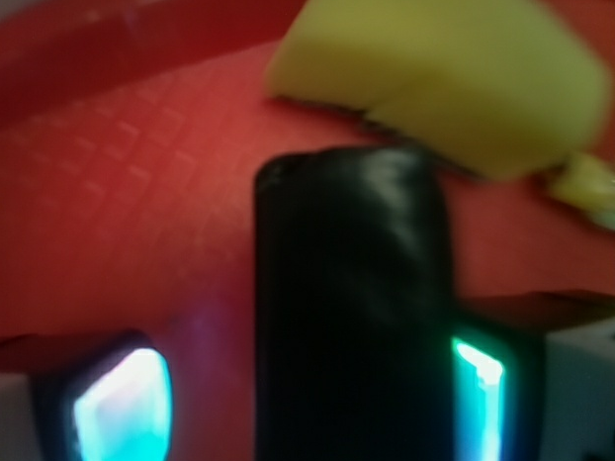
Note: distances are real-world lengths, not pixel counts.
Please estimate how far the spot at pixel 47,129 lies from the spot at pixel 47,50.
=> 1.7 centimetres.
Give the depth of the spot at pixel 521,38 relative to the camera.
[a] 5.3 centimetres
[b] 2.6 centimetres
=> [a]
What depth does the camera see the spot at pixel 47,129 at?
[a] 6.9 centimetres
[b] 16.1 centimetres
[c] 10.5 centimetres
=> [a]
From the camera, how far is the spot at pixel 30,140?
[a] 6.8 centimetres
[b] 3.4 centimetres
[c] 13.7 centimetres
=> [a]
what's the real distance the spot at pixel 76,117 to the spot at pixel 490,252
[a] 4.8 centimetres
[b] 10.3 centimetres
=> [b]
